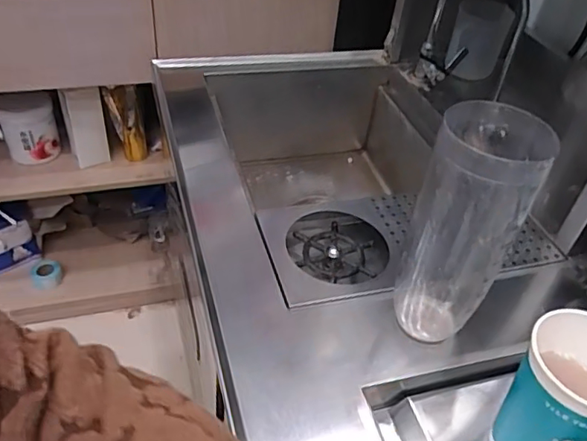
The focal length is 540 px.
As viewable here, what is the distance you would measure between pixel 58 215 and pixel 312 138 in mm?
827

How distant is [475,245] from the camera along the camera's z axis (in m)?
0.441

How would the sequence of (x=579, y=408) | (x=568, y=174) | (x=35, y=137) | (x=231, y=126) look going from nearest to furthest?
1. (x=579, y=408)
2. (x=568, y=174)
3. (x=231, y=126)
4. (x=35, y=137)

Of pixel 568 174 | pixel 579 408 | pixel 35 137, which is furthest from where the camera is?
pixel 35 137

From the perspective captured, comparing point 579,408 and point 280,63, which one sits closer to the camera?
point 579,408

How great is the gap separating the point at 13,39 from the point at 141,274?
73.5 cm

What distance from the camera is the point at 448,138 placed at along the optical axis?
1.301ft

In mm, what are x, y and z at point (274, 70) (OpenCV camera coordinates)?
(-32, -255, 916)

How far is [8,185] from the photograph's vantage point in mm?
1177

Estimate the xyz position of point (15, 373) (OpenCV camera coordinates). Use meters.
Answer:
(-0.143, 0.079, 0.278)

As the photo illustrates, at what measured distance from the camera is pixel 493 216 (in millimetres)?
412

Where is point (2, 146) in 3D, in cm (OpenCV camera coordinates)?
(-68.4, -17.4, 126.1)

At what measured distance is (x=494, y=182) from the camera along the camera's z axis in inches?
15.18

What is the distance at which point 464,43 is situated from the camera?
35.04 inches

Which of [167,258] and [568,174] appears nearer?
[568,174]

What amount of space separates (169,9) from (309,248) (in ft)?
2.036

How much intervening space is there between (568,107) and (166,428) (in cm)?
64.7

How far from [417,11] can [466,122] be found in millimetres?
527

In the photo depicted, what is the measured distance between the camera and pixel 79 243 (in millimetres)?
1540

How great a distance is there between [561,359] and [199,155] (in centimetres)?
97.1

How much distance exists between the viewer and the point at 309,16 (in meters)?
1.044

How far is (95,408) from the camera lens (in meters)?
0.287

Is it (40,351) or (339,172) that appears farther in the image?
(339,172)
